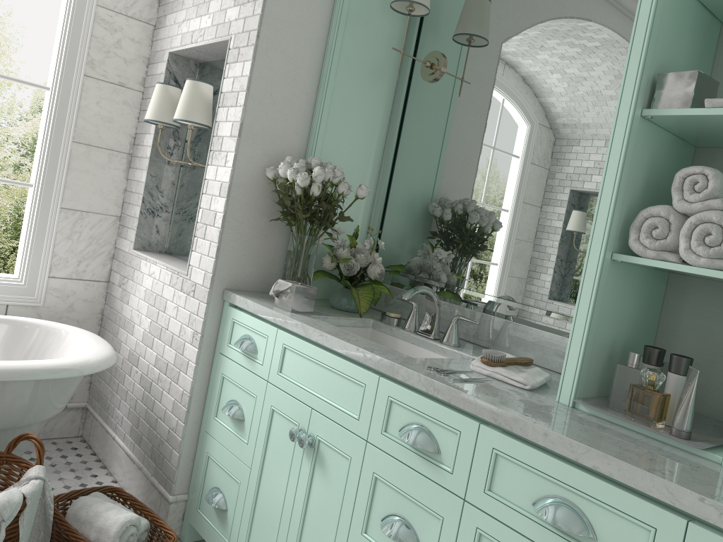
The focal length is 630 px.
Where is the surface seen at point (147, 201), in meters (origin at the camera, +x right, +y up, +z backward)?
(-1.17, 0.24, -3.42)

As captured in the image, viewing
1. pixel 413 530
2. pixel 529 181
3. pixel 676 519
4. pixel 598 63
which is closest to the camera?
pixel 676 519

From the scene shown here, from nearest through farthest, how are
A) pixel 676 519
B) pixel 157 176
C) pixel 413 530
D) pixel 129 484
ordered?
pixel 676 519
pixel 413 530
pixel 129 484
pixel 157 176

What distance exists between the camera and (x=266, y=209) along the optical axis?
2.84 metres

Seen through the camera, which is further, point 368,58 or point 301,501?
point 368,58

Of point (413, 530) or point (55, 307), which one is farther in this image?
point (55, 307)

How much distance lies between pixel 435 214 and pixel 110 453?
2137 millimetres

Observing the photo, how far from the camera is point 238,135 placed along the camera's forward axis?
2689mm

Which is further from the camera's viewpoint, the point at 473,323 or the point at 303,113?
the point at 303,113

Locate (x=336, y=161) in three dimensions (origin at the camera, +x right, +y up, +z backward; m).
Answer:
(-0.12, 0.40, -2.97)

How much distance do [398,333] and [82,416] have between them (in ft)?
7.10

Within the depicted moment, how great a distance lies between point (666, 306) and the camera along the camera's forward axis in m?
2.04

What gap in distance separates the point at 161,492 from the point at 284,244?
1.24 m

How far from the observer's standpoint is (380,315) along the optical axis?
2.89 m

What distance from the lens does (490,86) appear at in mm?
2702

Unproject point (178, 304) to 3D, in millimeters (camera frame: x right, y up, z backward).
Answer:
(-850, -279, -2913)

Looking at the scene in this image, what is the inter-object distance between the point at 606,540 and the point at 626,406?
276cm

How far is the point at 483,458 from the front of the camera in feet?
5.36

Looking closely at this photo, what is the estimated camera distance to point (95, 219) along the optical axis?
3.54 meters

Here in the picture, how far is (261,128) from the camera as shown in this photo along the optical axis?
2.76 m

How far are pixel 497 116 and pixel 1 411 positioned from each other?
2318 millimetres

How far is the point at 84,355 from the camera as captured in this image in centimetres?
268

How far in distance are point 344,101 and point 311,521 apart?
1818mm
